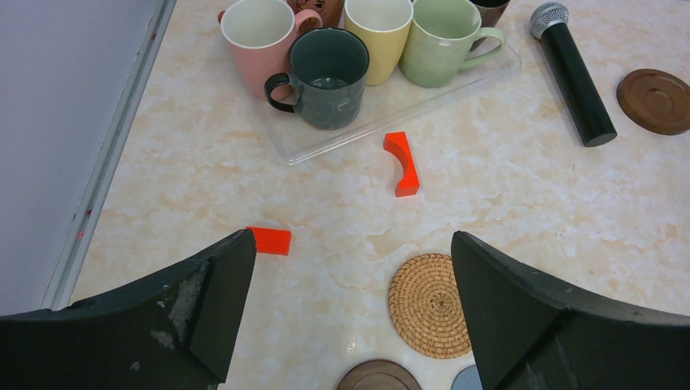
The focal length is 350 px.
<question>What width must the gripper clear to close on the mug seen at 329,54? Roughly is fine.</question>
<answer>9 centimeters</answer>
<question>how far away is the woven coaster seen at 425,308 from the mug seen at 329,54
Roughly is fine.</question>
<answer>32 centimeters</answer>
<question>the mug seen at 329,54 or the black microphone nearer to camera</question>
<answer>the mug</answer>
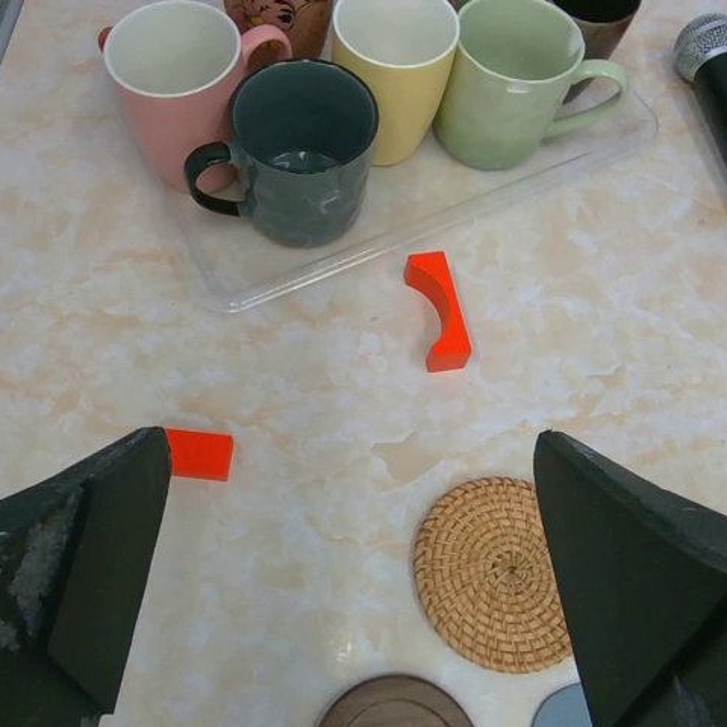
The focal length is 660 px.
<question>how far away is the mug seen at 302,106 from the woven coaster seen at 480,556
Roughly is fine.</question>
<answer>31 centimeters</answer>
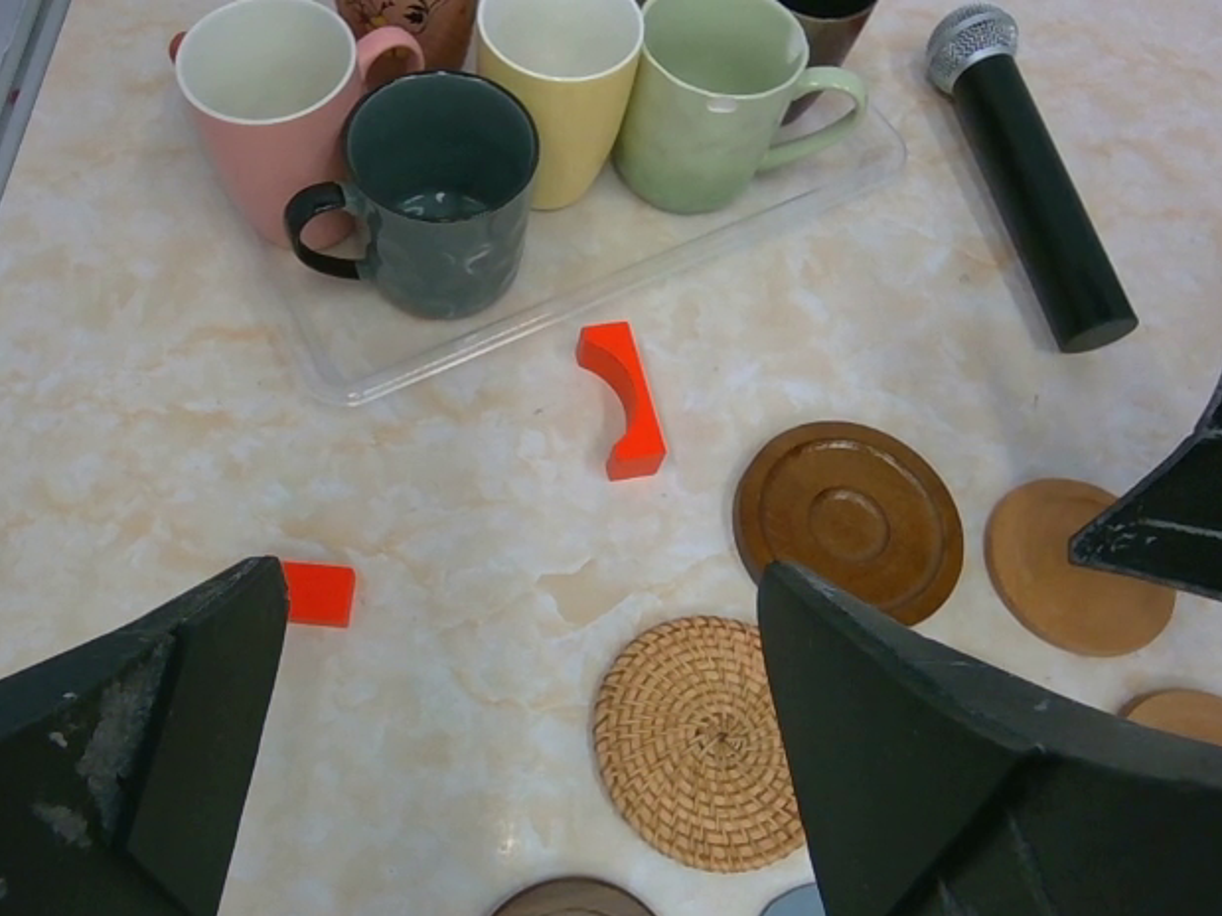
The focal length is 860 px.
<question>how far away is the mug seen at 441,133 from the small red block seen at 318,583
Roughly is fine.</question>
<answer>23 centimeters</answer>
